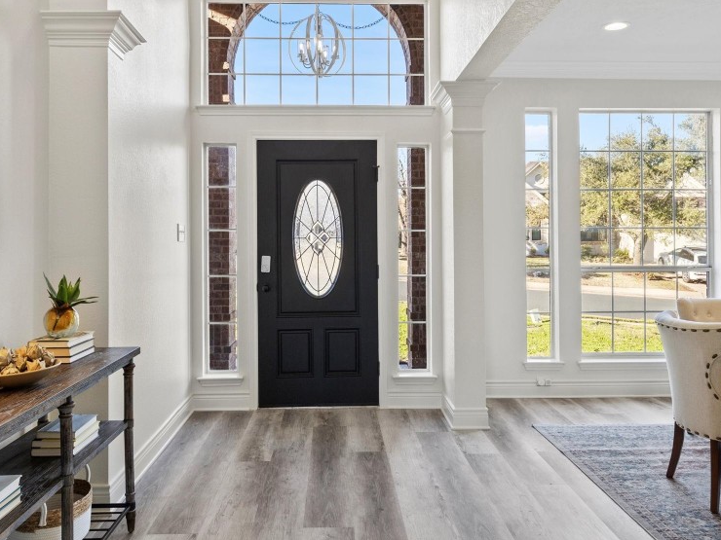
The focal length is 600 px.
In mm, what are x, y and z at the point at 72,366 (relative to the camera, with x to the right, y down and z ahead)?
(-1130, 375, 2354)

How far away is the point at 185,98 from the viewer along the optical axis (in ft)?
14.4

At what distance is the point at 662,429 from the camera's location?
13.7ft

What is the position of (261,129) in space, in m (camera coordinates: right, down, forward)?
(-0.77, -1.10, 4.57)

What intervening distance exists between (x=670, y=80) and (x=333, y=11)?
9.42 feet

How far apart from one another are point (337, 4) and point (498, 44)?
6.74 ft

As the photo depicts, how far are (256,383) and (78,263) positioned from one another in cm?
216

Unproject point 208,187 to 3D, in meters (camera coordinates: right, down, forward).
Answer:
(-1.19, -0.66, 4.64)

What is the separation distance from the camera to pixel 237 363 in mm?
4703

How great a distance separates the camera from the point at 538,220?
504cm

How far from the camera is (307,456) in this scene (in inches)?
144

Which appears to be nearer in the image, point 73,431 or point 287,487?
point 73,431

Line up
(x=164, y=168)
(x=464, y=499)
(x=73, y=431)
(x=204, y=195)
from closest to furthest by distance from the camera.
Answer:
(x=73, y=431) < (x=464, y=499) < (x=164, y=168) < (x=204, y=195)

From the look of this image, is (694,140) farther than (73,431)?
Yes

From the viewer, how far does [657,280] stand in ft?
16.9

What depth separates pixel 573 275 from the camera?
5004mm

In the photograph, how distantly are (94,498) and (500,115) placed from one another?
156 inches

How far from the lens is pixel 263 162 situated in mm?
4618

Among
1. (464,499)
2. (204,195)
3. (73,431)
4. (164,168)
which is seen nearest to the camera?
(73,431)

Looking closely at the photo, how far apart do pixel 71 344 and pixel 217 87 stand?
2.86m

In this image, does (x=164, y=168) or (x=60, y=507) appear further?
(x=164, y=168)

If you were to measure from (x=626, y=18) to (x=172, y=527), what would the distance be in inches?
160

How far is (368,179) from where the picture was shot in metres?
4.64
